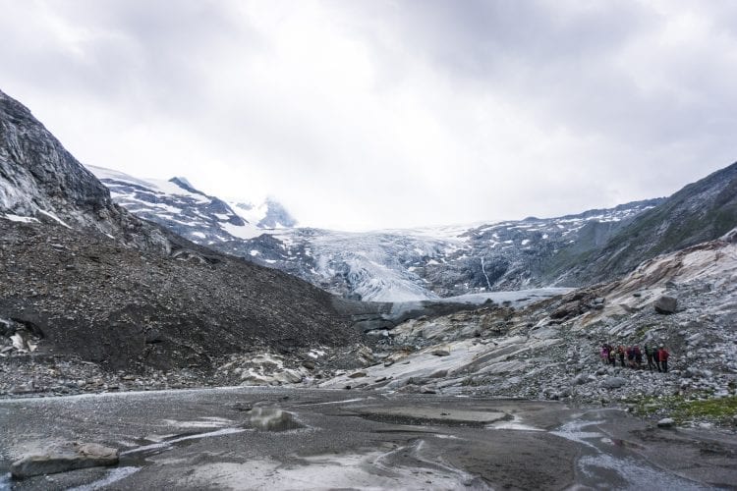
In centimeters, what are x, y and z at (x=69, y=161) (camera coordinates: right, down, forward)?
(-4820, -1353, 7256)

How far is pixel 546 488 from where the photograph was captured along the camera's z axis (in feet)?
29.4

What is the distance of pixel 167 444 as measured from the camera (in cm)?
1334

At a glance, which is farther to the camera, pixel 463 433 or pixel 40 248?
pixel 40 248

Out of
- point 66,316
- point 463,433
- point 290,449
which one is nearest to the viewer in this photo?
point 290,449

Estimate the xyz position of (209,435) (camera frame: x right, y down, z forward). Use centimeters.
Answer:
(-527, 632, 1496)

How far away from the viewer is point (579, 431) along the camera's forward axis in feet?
49.1

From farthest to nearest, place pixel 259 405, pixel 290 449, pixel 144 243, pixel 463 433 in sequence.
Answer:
pixel 144 243, pixel 259 405, pixel 463 433, pixel 290 449

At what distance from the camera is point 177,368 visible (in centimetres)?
3869

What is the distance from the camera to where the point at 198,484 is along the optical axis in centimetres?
914

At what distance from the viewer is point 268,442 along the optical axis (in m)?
13.8

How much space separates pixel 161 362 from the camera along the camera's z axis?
3828 centimetres

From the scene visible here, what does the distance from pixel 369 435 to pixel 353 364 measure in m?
36.8

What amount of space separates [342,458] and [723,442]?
10195mm

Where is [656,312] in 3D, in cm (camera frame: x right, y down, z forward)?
(2175, 508, 3397)

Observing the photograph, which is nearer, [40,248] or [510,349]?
[510,349]

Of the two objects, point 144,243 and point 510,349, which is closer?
point 510,349

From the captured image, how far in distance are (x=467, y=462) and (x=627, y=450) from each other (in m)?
4.58

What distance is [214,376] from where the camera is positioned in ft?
129

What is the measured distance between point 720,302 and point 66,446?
3622 centimetres

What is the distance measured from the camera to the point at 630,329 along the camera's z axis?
32.8 meters

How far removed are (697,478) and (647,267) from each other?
5283 centimetres

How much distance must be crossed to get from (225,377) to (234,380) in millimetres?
1011
